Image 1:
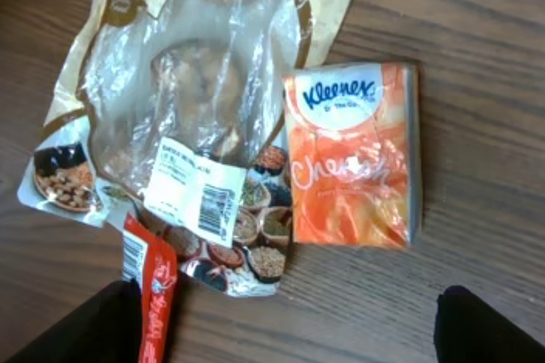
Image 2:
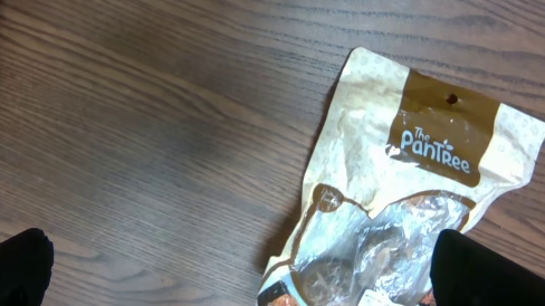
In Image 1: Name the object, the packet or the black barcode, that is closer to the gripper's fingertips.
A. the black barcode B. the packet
B.
